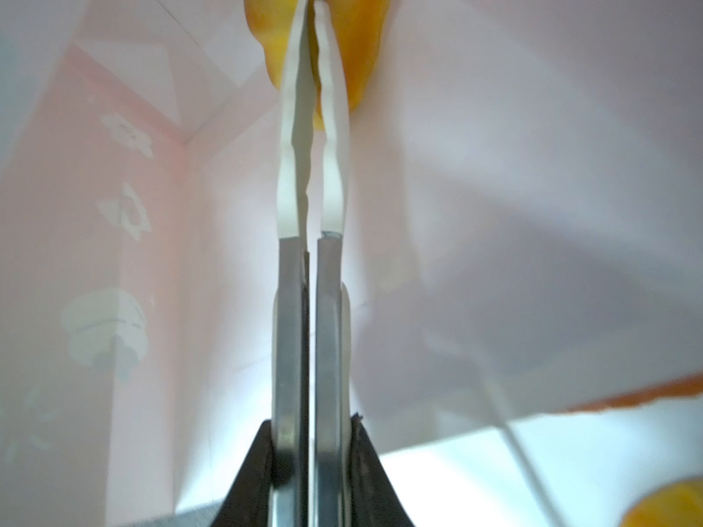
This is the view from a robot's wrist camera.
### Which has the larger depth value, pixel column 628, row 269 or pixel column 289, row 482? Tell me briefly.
That's pixel column 628, row 269.

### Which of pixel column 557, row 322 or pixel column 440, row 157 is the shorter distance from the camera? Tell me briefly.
Pixel column 557, row 322 is the nearer one.

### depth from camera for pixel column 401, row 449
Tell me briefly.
Estimated at 16.7 centimetres.

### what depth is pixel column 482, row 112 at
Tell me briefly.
16.5 centimetres.

